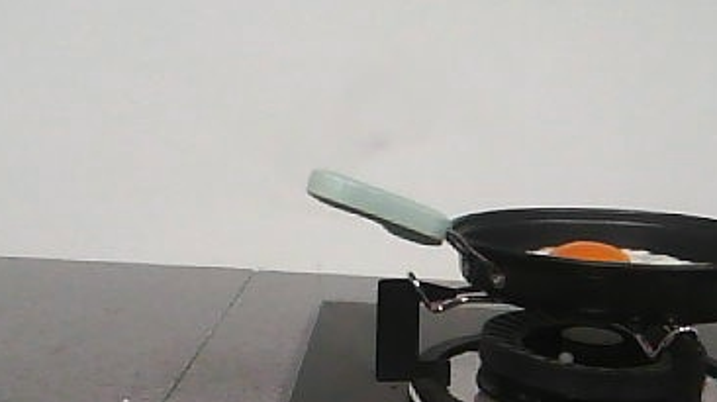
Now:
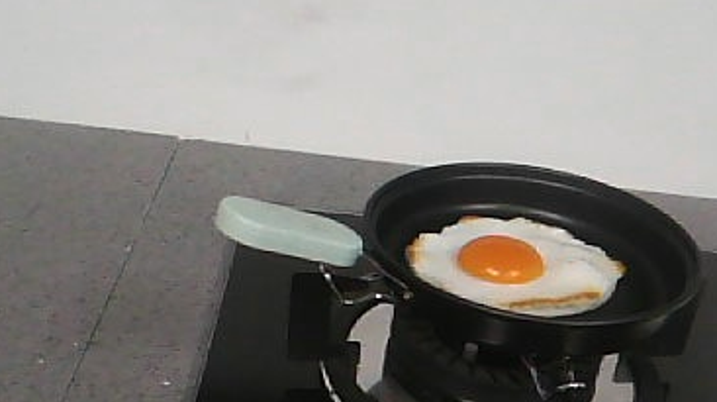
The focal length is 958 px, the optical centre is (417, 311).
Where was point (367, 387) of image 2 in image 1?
[463, 399]
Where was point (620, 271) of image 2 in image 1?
out of view
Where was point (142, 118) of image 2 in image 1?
[218, 253]
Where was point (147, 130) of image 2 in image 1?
[223, 264]
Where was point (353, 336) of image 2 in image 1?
[443, 363]
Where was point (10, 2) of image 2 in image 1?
[101, 149]
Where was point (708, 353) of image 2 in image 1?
out of view
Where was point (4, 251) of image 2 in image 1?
[89, 336]
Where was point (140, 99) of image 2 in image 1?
[216, 234]
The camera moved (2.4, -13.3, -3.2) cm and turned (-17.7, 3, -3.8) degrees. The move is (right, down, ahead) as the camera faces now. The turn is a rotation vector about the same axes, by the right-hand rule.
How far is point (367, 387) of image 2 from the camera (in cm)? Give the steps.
In image 1: (463, 399)
Lens distortion: small
Corrected for the turn = (463, 399) rotated by (17.7, -3, 3.8) degrees = (417, 101)
Disparity in y = 101 - 387 = -286 px
Pixels from centre = 101 - 311 = -210 px
Depth = (focal length * move down - pixels from centre * move ahead) / disparity = (958 * (-13.3) - (-210) * (-3.2)) / (-286) = (-12741.4 - 672) / (-286) = -13413.4 / (-286) = 46.9 cm
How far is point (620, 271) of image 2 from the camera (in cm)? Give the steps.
In image 1: out of view, so can't triangulate
Estimated depth ≈ 47.9 cm
